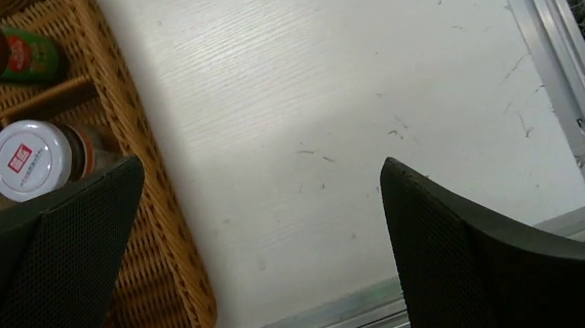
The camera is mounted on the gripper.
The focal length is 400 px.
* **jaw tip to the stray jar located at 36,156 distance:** 0.224m
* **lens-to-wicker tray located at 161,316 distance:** 0.378m
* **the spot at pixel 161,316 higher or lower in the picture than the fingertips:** lower
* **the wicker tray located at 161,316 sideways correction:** 0.104m to the left
